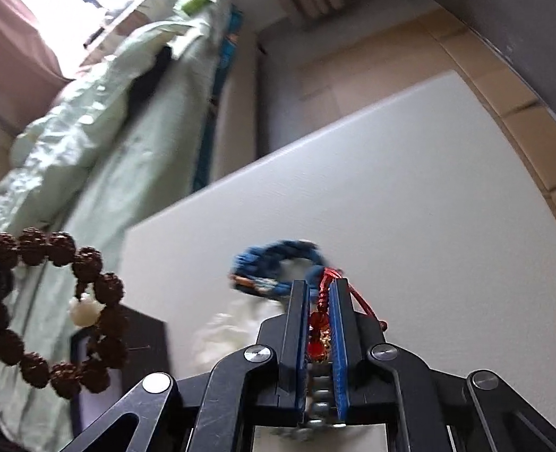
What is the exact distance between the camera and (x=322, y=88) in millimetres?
1109

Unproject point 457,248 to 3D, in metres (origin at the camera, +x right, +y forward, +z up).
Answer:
(0.108, 0.177, -0.015)

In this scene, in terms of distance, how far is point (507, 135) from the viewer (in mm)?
616

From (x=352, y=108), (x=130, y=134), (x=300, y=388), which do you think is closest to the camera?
(x=300, y=388)

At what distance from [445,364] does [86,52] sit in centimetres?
227.6

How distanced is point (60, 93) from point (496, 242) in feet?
6.839

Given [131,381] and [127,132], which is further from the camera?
[127,132]

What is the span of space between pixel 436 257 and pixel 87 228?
583mm

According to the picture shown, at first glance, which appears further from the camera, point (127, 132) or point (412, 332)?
point (127, 132)

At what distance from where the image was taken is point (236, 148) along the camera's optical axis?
2.791ft

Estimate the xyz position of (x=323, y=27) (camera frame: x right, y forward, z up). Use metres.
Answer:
(0.198, 1.353, 0.947)

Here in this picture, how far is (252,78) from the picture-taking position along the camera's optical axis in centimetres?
117.0

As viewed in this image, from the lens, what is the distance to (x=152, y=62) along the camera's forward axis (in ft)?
2.363

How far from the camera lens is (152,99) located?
70.9cm

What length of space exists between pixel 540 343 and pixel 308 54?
1.425m

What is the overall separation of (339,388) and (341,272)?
0.494ft

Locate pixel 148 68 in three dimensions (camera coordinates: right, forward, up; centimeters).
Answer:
(-33.8, 71.6, 38.9)

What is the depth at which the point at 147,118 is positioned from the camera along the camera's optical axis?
25.61 inches

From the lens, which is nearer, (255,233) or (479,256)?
(479,256)

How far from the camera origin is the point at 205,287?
292 mm

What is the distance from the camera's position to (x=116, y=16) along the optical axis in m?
1.587

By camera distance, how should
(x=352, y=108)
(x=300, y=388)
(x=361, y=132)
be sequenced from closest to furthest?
(x=300, y=388) → (x=361, y=132) → (x=352, y=108)

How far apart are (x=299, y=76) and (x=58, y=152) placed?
3.115 ft
